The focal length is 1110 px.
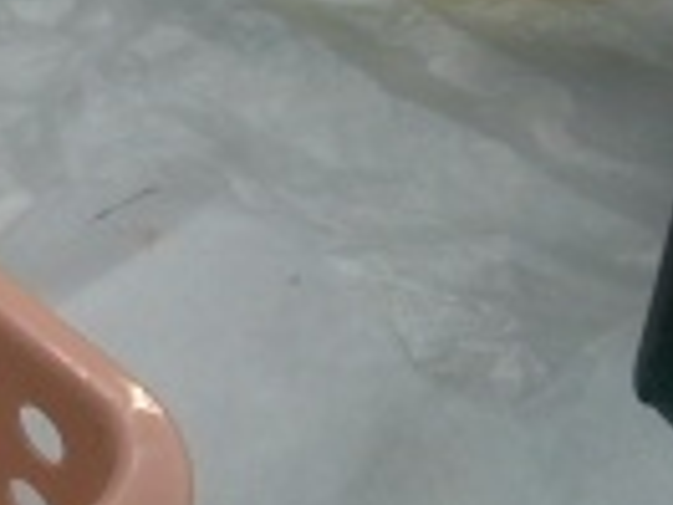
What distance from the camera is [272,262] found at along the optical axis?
269 millimetres

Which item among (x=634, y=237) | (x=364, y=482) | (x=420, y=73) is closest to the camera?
(x=364, y=482)

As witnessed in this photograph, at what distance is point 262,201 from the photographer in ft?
0.933

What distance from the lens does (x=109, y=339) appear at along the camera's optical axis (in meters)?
0.239

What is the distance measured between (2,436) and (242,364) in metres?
0.102

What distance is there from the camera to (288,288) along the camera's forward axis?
0.264 m

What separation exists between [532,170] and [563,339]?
0.061 m

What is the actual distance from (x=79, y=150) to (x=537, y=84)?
0.141m

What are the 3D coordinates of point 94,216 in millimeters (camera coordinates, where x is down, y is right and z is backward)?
(-9, -59, -266)

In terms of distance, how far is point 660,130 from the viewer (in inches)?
13.66

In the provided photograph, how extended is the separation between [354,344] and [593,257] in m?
0.074

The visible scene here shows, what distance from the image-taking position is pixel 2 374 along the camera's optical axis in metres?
0.138

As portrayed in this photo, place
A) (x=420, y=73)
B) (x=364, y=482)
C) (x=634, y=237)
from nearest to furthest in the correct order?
(x=364, y=482), (x=634, y=237), (x=420, y=73)

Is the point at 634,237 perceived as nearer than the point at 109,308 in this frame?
No

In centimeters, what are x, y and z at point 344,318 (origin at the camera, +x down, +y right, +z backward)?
(1.5, 0.1, -26.1)

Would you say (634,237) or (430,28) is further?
(430,28)

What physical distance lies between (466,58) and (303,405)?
14.8cm

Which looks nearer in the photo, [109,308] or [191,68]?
[109,308]

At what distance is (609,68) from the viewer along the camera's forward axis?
0.364m

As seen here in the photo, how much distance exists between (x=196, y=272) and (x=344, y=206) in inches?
1.88

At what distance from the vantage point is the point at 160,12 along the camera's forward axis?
0.333 m

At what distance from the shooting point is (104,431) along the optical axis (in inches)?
5.04

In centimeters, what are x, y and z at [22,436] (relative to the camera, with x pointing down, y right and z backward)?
(2.4, -4.1, -14.1)
